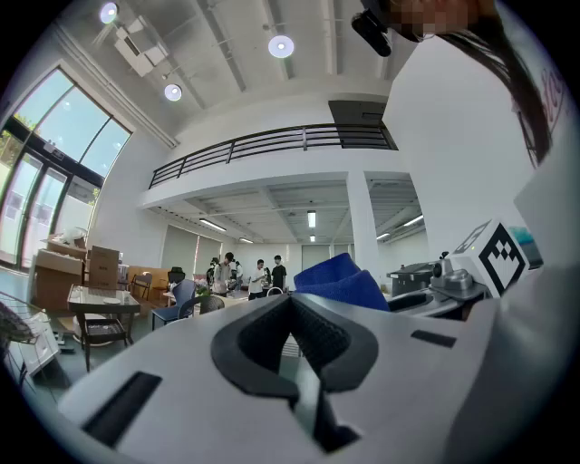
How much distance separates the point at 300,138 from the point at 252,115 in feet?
5.496

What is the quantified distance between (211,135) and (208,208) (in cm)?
207.5

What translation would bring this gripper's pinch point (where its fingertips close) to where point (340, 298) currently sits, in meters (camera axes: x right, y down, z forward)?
(0.046, 0.019, 0.018)

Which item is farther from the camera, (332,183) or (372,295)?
(332,183)

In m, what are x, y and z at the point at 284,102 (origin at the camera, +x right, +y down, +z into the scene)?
(-0.096, -3.189, 2.712)

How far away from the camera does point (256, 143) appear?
8.148 feet

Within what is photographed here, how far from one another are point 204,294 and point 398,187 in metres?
4.096

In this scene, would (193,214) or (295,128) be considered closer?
(295,128)

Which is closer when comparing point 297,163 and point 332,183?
point 297,163

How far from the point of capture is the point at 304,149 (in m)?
2.166

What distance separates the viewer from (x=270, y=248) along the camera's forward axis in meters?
6.199

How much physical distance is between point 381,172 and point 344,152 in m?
0.626

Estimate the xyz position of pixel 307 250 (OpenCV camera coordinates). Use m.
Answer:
(0.902, 0.981, 6.167)

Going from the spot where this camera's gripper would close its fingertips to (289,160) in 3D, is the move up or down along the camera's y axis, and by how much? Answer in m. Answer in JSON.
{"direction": "up", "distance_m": 1.102}

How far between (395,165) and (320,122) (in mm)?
1839

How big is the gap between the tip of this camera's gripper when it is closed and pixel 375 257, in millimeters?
1654

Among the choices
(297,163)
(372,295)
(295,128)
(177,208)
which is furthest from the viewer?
(177,208)

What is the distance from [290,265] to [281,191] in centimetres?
395.7

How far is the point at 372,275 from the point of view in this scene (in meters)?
1.360

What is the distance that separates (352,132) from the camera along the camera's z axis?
7.098 ft

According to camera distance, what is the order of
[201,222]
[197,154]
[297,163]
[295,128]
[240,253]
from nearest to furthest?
[297,163] → [295,128] → [197,154] → [201,222] → [240,253]

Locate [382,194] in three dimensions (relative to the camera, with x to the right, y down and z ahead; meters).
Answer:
(2.144, -0.788, 2.679)

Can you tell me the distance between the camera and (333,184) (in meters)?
2.478

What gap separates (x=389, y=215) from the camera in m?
3.807

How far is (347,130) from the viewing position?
7.174ft

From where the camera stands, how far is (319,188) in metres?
2.634

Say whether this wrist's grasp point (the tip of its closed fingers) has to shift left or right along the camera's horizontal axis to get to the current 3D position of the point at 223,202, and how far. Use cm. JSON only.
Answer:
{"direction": "left", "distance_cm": 166.6}
